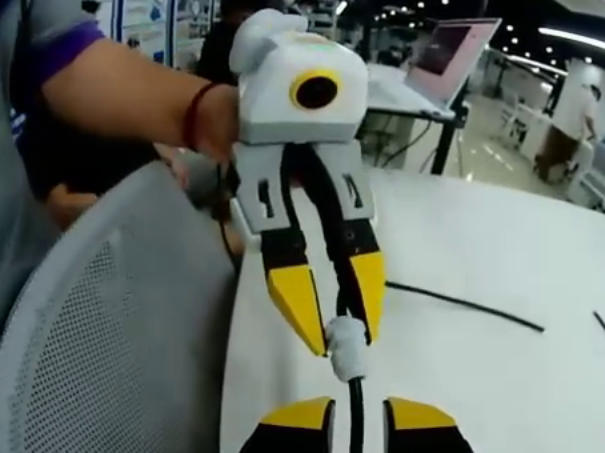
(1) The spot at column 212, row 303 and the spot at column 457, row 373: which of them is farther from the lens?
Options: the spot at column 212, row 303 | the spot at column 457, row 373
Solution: the spot at column 212, row 303
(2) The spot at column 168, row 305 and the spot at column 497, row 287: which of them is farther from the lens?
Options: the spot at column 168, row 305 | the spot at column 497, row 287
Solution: the spot at column 497, row 287
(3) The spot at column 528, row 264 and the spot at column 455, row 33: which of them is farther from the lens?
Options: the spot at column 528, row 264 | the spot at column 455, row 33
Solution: the spot at column 455, row 33
